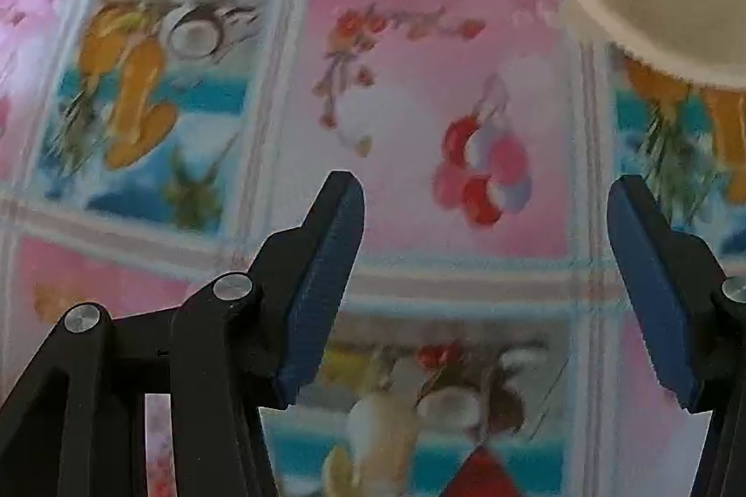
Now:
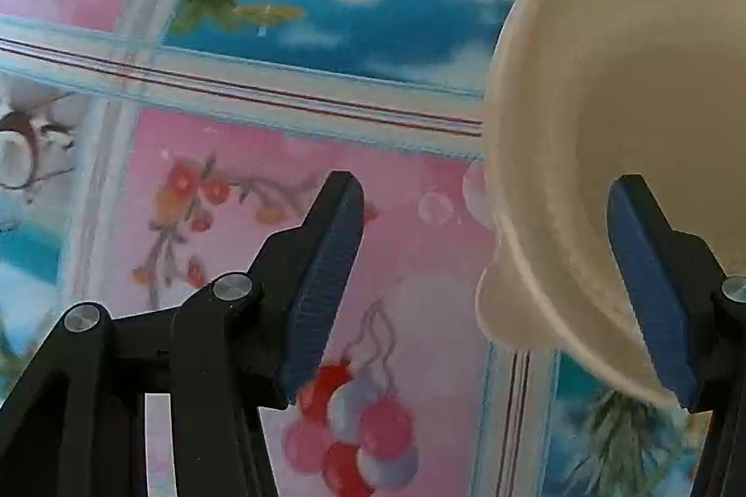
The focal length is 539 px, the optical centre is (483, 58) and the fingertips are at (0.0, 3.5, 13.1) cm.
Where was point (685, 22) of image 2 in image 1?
out of view
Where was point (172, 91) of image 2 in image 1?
out of view
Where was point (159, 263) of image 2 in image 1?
[335, 77]
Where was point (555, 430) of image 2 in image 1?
[622, 154]
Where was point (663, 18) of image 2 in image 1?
out of view
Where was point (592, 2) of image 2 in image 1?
out of view
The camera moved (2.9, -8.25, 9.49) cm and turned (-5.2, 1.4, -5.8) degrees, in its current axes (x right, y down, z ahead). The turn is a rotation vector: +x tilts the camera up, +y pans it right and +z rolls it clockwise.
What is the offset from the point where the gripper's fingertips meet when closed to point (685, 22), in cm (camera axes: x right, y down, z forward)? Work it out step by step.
Match in image 1: out of view, so can't triangulate
Estimated depth ≈ 17.2 cm
Right of the camera ≈ 6.8 cm
Down from the camera ≈ -1.2 cm
Offset = (right, down, depth) − fingertips = (6.8, -1.2, 17.2) − (0.0, 3.5, 13.1) = (6.8, -4.7, 4.1) cm
Between the fingers? no
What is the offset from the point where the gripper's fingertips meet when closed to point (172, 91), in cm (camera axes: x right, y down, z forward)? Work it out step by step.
Match in image 1: out of view, so can't triangulate
Estimated depth ≈ 15.5 cm
Right of the camera ≈ -10.2 cm
Down from the camera ≈ 1.1 cm
Offset = (right, down, depth) − fingertips = (-10.2, 1.1, 15.5) − (0.0, 3.5, 13.1) = (-10.2, -2.4, 2.4) cm
Between the fingers? no
